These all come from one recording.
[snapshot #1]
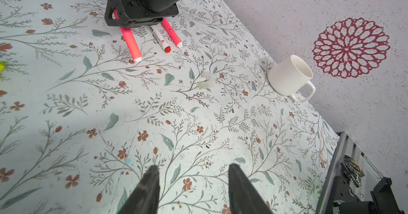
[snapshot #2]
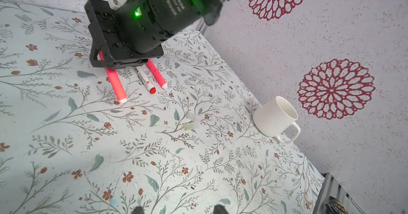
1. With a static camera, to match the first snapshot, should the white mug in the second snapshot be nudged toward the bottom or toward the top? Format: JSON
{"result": "toward the top"}
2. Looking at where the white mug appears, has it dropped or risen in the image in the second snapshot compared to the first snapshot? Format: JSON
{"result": "dropped"}
